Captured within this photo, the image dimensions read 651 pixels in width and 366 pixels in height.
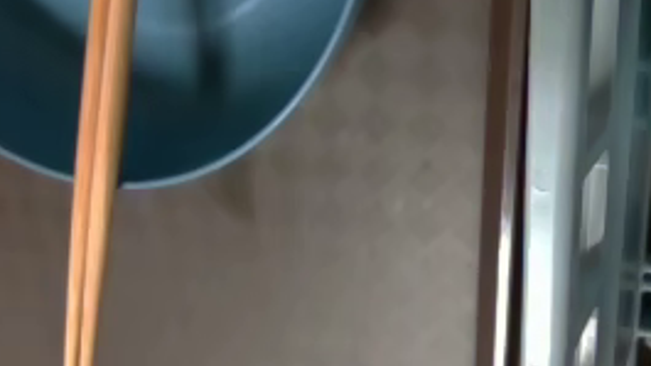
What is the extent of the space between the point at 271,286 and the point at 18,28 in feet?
0.423

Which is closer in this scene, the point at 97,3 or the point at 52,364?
the point at 97,3

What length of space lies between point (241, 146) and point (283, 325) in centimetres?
10.6

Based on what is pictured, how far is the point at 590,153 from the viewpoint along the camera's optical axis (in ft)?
0.509

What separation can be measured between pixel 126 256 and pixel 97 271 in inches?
3.20

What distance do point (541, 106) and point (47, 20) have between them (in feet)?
0.730

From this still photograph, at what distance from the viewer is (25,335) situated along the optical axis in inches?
15.25

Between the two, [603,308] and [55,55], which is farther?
[55,55]

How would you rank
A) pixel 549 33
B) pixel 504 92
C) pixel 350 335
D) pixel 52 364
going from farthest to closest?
pixel 52 364 > pixel 350 335 > pixel 504 92 > pixel 549 33

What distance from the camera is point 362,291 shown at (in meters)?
0.293

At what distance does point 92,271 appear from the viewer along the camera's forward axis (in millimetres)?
262

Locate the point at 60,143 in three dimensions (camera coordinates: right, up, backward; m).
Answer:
(-0.085, 0.012, -0.283)

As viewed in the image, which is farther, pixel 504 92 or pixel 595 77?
pixel 504 92

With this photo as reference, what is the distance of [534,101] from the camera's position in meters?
0.143

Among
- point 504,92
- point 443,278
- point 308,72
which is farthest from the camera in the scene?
point 443,278

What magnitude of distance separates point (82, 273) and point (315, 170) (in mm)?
82

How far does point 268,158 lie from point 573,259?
158mm

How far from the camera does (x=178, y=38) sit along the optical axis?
29.2 centimetres

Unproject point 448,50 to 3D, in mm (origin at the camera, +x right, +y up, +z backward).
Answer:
(39, 41, -249)

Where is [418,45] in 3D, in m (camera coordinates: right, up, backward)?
(0.030, 0.043, -0.254)

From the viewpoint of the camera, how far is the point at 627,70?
172 millimetres

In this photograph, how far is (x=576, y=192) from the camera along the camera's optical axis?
0.149 m

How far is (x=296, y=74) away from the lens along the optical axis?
23.6 centimetres
